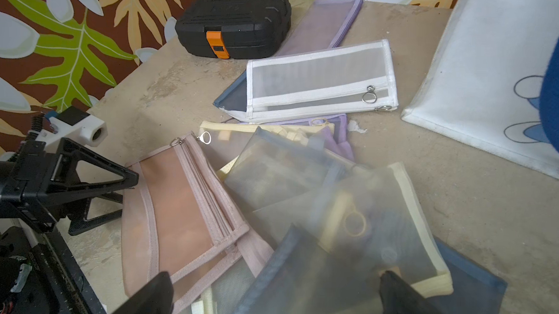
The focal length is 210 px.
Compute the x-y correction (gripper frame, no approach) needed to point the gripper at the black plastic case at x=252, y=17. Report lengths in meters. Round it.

To line the gripper up with the black plastic case at x=252, y=17 in its own frame, it should move 0.05 meters left and 0.14 meters up.

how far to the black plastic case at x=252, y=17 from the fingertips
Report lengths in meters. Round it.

Around 0.45 meters to the black plastic case at x=252, y=17.

